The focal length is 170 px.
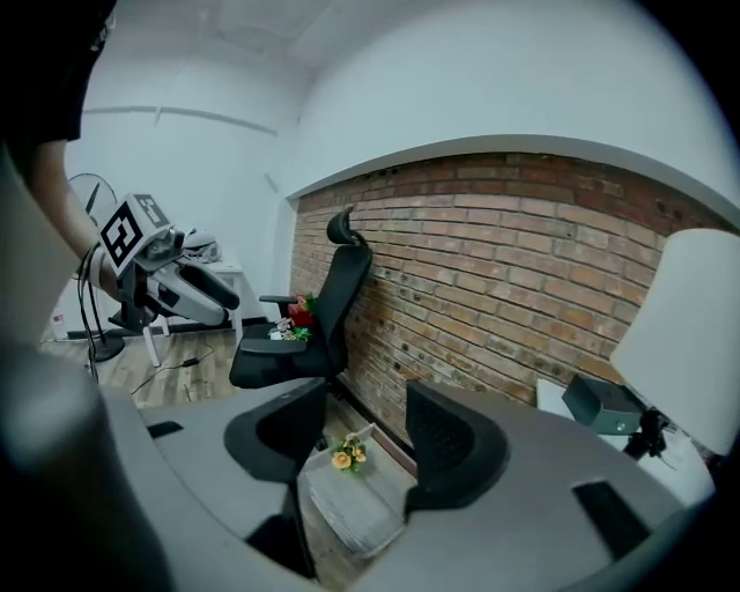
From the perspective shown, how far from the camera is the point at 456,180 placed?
571 millimetres

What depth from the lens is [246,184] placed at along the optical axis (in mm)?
1352

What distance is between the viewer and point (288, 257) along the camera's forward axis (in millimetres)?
1770

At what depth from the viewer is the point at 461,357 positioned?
0.595 m

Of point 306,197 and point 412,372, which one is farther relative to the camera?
point 306,197

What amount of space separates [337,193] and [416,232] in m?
0.750

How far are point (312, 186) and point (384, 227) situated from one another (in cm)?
76.5

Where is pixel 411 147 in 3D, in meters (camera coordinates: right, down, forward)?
(0.160, -0.562, 0.541)

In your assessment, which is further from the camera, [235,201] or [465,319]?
[235,201]

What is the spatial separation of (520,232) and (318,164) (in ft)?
4.114

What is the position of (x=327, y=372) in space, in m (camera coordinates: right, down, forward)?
(-0.196, 0.371, 0.800)

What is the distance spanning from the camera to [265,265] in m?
1.689

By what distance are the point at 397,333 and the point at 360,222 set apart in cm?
64.4

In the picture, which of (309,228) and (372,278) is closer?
(372,278)

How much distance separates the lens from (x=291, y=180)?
55.62 inches

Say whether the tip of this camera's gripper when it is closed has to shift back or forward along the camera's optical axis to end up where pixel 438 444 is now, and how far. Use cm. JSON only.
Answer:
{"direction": "back", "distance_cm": 4.4}

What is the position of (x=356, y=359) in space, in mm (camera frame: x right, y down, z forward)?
(-72, 382, 1033)

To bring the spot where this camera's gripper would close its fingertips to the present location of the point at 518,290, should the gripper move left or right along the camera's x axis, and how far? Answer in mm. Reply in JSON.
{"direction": "right", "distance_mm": 479}

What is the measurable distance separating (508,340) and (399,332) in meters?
0.448

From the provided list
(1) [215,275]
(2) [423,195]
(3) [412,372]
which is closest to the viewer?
(1) [215,275]

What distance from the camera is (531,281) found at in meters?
0.428

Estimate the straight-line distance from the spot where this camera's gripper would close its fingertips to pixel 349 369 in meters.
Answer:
1.079

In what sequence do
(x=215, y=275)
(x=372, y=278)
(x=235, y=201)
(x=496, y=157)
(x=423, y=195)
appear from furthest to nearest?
1. (x=235, y=201)
2. (x=372, y=278)
3. (x=423, y=195)
4. (x=496, y=157)
5. (x=215, y=275)

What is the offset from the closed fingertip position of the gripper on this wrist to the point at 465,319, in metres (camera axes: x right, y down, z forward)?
(0.356, 0.032, 0.481)

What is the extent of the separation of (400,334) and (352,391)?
59.9 cm

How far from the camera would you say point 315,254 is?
1360 millimetres

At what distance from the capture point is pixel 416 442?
0.253ft
